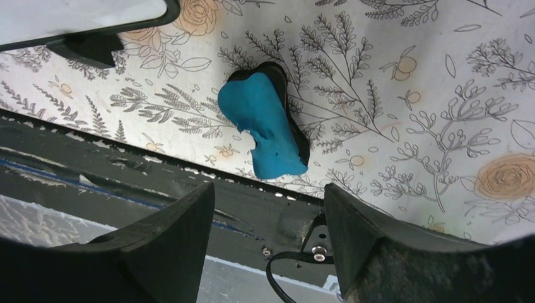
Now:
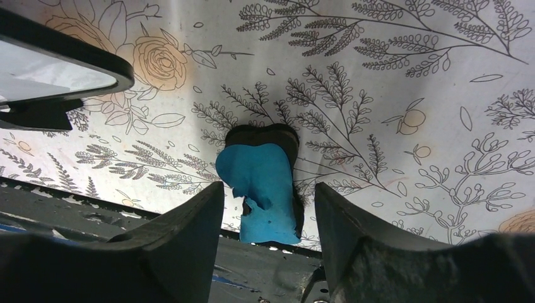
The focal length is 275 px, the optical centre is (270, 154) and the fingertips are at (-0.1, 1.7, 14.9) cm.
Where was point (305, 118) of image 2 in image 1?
[314, 63]
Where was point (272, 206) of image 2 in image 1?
[274, 136]
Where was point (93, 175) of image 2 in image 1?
[123, 118]
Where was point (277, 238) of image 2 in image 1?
[286, 170]
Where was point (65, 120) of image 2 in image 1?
[111, 58]
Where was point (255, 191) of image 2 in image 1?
[257, 123]
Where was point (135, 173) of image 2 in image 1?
[161, 116]
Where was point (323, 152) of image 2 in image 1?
[328, 96]
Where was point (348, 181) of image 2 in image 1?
[348, 125]
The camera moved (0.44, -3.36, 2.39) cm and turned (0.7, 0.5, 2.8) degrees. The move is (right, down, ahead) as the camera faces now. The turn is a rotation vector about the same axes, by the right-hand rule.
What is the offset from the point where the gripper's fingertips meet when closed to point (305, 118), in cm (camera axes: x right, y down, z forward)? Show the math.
Match in image 1: (314, 63)
Lens distortion: small
With the camera's turn undone = (314, 63) rotated by (-0.7, -0.5, -2.8) degrees = (307, 65)
Parallax in y = 65 - 118 = -53 px
Pixels from centre = 65 - 154 = -89 px
Depth = (focal length * move down - pixels from centre * move ahead) / parallax = (275 * (-3.36) - (-89) * 2.39) / (-53) = (-924 - (-212.71)) / (-53) = -711.29 / (-53) = 13.4 cm
Right of the camera = (x - centre x) * depth / focal length = (305 - 270) * 13.4 / 275 = 1.7 cm
Down from the camera = (y - centre y) * depth / focal length = (118 - 154) * 13.4 / 275 = -1.8 cm
Offset = (right, down, depth) - fingertips = (1.7, -1.8, 13.4) - (-0.1, 1.7, 14.9) = (1.8, -3.5, -1.5) cm
Between the fingers? no
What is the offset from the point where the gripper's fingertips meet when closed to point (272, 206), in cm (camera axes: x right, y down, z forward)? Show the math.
Match in image 1: (274, 136)
Lens distortion: small
With the camera's turn undone = (274, 136) rotated by (-0.7, -0.5, -2.8) degrees = (271, 139)
Parallax in y = 139 - 206 = -67 px
Pixels from centre = 139 - 154 = -15 px
Depth = (focal length * move down - pixels from centre * move ahead) / parallax = (275 * (-3.36) - (-15) * 2.39) / (-67) = (-924 - (-35.85)) / (-67) = -888.15 / (-67) = 13.3 cm
Right of the camera = (x - centre x) * depth / focal length = (272 - 270) * 13.3 / 275 = 0.1 cm
Down from the camera = (y - centre y) * depth / focal length = (206 - 154) * 13.3 / 275 = 2.5 cm
Offset = (right, down, depth) - fingertips = (0.1, 2.5, 13.3) - (-0.1, 1.7, 14.9) = (0.2, 0.8, -1.6) cm
Between the fingers? yes
